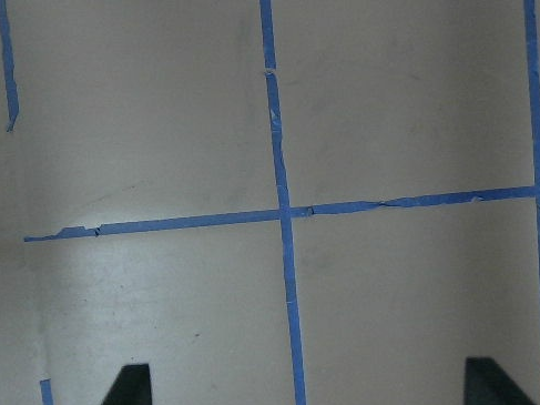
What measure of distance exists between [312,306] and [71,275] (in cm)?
23.2

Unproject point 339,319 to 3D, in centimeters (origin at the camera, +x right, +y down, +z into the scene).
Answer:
(6.6, 11.1, 49.5)

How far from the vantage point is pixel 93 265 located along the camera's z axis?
0.493 m

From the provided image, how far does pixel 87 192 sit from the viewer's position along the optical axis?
486 millimetres

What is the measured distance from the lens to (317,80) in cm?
47.2

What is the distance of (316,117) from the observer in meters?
0.475

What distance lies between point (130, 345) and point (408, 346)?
26.7 centimetres

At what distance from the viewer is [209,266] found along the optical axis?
0.492 metres

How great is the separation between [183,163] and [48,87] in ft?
0.474

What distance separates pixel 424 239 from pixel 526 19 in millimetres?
220

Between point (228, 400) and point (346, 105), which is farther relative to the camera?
point (228, 400)

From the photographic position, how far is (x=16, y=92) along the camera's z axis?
0.477m

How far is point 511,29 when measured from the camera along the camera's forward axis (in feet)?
1.523

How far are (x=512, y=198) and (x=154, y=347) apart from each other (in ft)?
1.203

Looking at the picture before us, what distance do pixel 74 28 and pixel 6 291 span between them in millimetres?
259

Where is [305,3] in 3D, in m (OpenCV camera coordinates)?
(0.032, -0.181, 0.465)

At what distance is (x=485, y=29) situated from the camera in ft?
1.525

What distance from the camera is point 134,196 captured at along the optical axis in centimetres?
48.6

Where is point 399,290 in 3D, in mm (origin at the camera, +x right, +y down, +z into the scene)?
(123, 83, 491)

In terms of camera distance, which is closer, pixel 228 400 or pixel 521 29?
pixel 521 29
